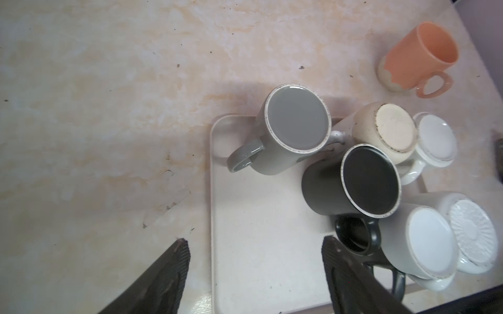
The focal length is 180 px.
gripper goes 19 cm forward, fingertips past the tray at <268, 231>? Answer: yes
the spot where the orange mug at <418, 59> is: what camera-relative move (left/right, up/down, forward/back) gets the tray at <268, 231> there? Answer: 27.2 cm right, 26.1 cm up, 5.8 cm forward
